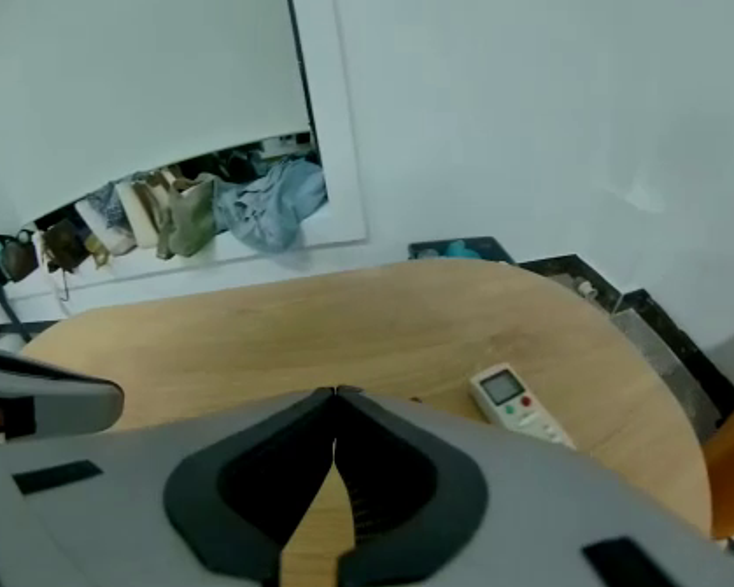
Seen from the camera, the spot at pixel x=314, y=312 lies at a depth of 33 centimetres.
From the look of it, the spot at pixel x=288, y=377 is 26 centimetres from the camera.
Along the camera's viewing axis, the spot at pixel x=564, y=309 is 28 centimetres out.
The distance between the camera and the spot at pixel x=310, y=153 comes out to 92 centimetres.
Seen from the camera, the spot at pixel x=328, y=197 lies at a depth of 71 centimetres.
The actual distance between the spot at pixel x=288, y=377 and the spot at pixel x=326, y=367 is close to 4 centimetres.
